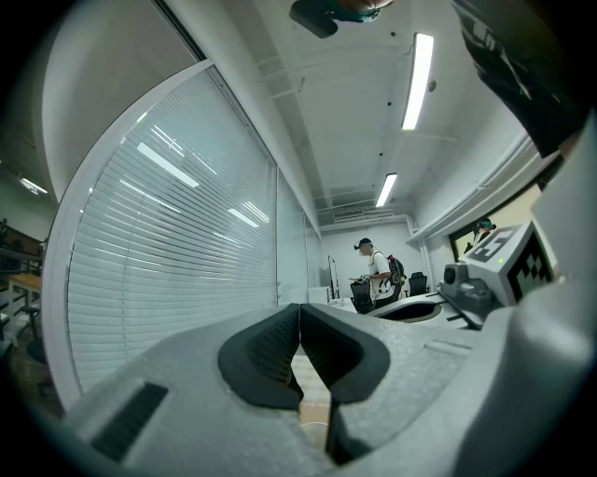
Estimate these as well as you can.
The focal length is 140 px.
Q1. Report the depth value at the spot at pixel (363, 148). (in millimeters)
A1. 2204 mm

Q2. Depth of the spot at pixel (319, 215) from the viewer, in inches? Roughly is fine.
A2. 165 in

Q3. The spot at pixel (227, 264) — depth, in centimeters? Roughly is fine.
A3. 61 cm

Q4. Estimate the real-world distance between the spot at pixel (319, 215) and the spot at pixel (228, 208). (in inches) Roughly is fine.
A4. 145 in

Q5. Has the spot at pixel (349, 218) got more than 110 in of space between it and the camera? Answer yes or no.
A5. yes

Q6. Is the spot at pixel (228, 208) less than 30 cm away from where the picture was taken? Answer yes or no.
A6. no

